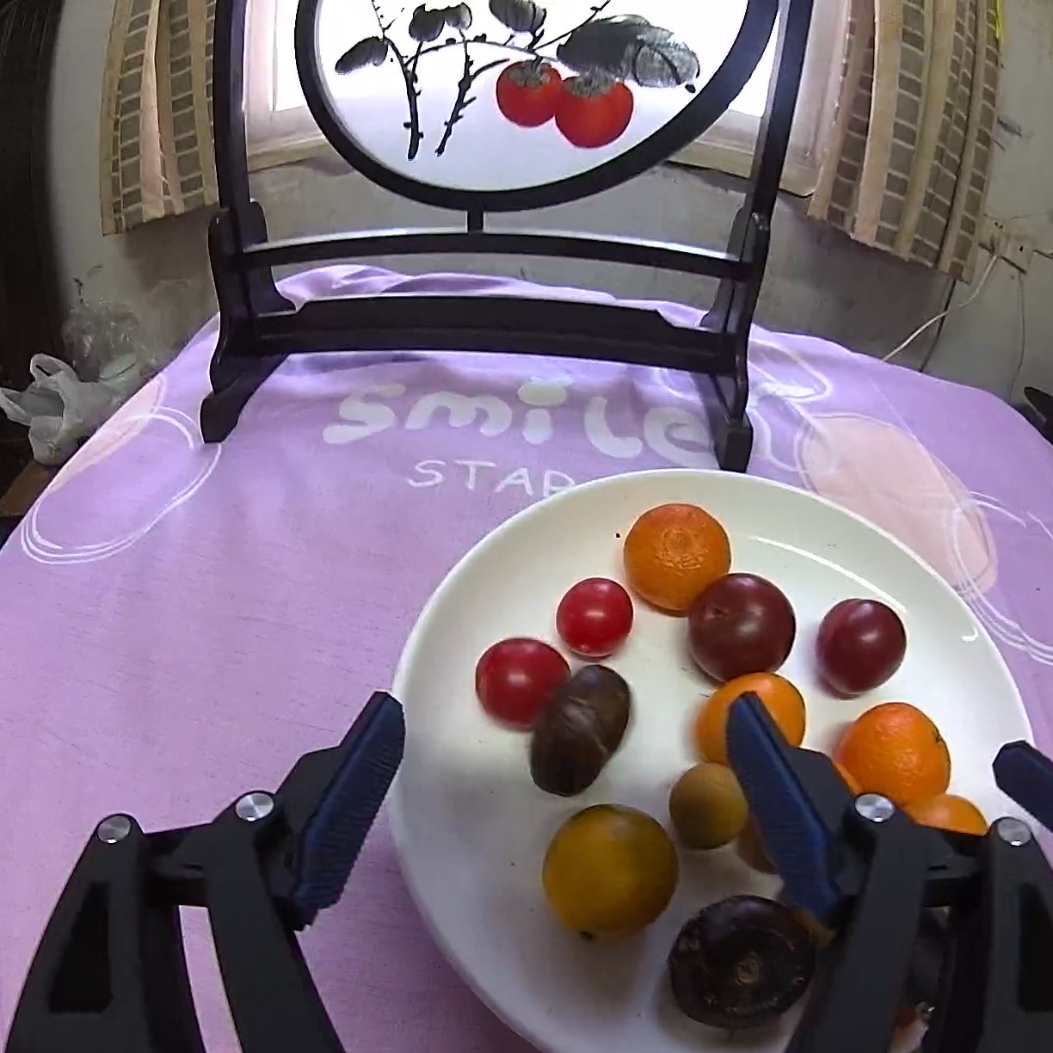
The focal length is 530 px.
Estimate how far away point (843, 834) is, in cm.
7.1
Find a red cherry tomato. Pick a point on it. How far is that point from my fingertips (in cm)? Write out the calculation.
Where the fingertips would meet: at (562, 705), depth ≈ 13.1 cm
Red cherry tomato: at (597, 607), depth ≈ 19.2 cm
Forward = object depth - fingertip depth = 19.2 - 13.1 = 6.1 cm
Right of the fingertips ≈ 1.2 cm
Down from the fingertips ≈ -2.0 cm
Total distance = √(forward² + right² + down²) = √(6.1² + 1.2² + (-2.0)²) = 6.5 cm
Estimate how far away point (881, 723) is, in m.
0.151
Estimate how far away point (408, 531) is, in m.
0.239
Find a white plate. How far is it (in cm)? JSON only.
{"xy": [473, 821], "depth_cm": 15.2}
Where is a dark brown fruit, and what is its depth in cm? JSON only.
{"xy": [578, 731], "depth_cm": 15.4}
